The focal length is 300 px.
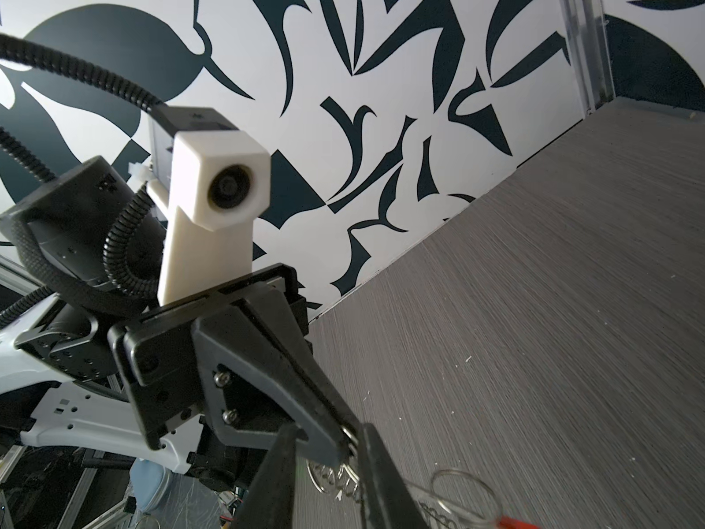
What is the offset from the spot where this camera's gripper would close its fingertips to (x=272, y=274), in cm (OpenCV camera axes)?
(-4.1, -4.6, 8.5)

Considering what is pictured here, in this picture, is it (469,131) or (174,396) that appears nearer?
(174,396)

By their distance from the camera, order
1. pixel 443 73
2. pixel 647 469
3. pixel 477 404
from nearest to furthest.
pixel 647 469
pixel 477 404
pixel 443 73

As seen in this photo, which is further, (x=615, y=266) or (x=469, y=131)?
(x=469, y=131)

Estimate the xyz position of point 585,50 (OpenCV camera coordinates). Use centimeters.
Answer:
(36.1, -31.4, 50.2)

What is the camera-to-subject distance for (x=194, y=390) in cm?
14.2

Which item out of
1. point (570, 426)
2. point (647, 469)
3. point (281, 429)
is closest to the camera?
point (281, 429)

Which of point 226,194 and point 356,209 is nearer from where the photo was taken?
point 226,194

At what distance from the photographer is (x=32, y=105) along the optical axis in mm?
408

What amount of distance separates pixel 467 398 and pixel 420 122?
1.390ft

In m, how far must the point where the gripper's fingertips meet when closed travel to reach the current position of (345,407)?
0.021

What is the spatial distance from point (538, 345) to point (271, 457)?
1.231 feet

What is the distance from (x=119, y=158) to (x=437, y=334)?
58.7 centimetres

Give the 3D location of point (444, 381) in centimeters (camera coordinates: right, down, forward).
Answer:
(12.0, 14.7, 40.4)

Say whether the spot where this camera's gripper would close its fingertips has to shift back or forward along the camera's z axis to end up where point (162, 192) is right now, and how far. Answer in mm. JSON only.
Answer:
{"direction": "forward", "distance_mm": 28}

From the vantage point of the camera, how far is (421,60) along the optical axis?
486 millimetres

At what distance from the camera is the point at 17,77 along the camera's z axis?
1.272ft

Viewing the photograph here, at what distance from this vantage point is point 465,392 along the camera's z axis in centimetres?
38.1

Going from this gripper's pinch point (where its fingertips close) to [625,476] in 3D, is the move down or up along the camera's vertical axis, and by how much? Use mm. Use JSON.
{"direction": "down", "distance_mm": 114}

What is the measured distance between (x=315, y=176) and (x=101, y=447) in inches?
18.98

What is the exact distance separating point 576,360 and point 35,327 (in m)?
0.516

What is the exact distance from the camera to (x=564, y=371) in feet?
1.096

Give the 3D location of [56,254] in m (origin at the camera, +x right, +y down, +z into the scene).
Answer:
(-0.161, -0.005, 0.147)

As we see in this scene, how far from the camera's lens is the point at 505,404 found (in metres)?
0.347

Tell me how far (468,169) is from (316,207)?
0.308 m

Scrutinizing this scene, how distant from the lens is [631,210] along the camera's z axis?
1.278ft

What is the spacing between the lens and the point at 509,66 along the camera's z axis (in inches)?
20.28
